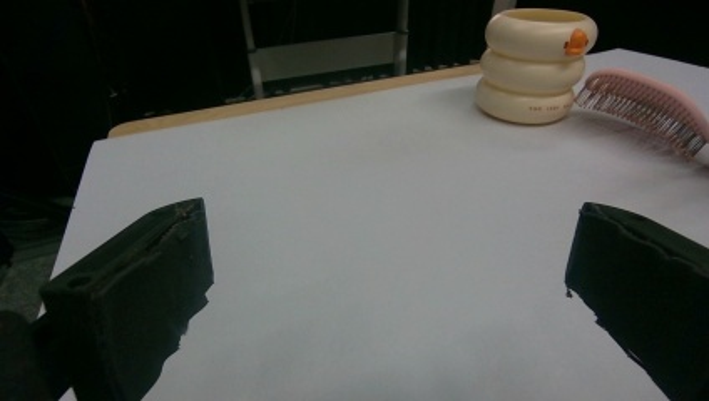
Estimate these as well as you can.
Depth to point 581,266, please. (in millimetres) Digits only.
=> 87
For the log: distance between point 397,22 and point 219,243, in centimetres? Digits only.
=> 186.6
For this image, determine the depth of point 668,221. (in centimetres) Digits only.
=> 25.3
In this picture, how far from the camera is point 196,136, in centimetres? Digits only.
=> 37.8
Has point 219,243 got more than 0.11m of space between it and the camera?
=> yep
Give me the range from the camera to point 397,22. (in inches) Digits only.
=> 72.1
